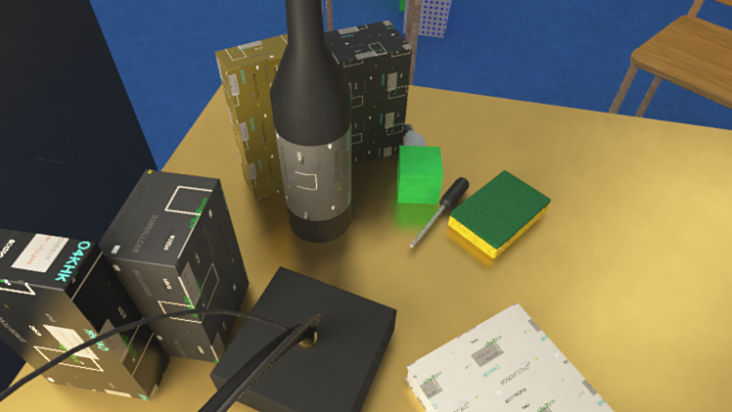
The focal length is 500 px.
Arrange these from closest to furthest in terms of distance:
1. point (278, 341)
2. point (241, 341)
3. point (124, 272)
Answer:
point (278, 341) → point (124, 272) → point (241, 341)

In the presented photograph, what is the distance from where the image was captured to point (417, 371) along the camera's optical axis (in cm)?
45.9

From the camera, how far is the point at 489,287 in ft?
1.81

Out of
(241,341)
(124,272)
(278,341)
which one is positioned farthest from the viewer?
(241,341)

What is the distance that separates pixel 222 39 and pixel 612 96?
72.82 inches

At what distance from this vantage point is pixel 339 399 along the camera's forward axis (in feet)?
1.39

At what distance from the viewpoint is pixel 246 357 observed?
1.466 ft

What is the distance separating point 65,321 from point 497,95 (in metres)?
2.10

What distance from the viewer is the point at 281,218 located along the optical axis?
61.1cm

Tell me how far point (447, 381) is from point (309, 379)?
12.4 centimetres

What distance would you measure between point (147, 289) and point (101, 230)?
2.137ft

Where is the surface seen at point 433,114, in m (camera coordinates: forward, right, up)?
(0.749, 0.100, 0.136)

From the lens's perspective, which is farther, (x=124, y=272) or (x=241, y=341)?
(x=241, y=341)

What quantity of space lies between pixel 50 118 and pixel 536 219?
2.426 feet

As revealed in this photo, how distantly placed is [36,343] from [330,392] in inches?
9.37

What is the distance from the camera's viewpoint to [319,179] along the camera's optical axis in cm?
50.9

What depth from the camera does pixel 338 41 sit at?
0.58m

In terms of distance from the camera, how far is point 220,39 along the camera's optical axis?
97.64 inches

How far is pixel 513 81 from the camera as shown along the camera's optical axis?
2.29m

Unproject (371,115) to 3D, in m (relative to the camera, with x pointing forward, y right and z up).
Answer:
(0.622, 0.007, 0.112)

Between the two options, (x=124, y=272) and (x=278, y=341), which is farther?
(x=124, y=272)

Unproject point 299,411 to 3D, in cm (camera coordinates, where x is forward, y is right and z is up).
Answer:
(41.7, -5.4, -17.0)
